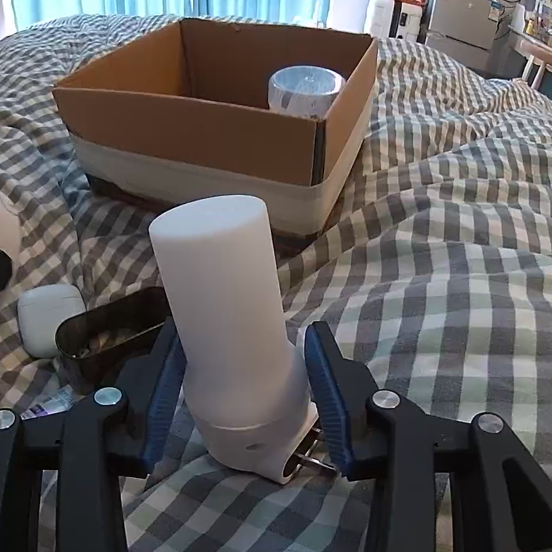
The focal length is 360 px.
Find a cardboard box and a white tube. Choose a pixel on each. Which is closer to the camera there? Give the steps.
Cardboard box: pixel (170, 117), depth: about 21.1 cm
White tube: pixel (245, 386), depth: about 9.8 cm
Depths: 9.8 < 21.1
Answer: white tube
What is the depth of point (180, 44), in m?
0.36
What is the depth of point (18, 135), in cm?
29.5
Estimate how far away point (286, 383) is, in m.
0.10
